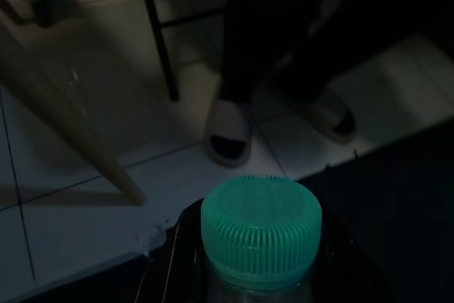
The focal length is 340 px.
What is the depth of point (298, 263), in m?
0.07
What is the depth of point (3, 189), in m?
0.64
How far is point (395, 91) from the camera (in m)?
0.84
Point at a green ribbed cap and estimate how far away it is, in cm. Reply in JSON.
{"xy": [261, 221], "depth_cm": 6.7}
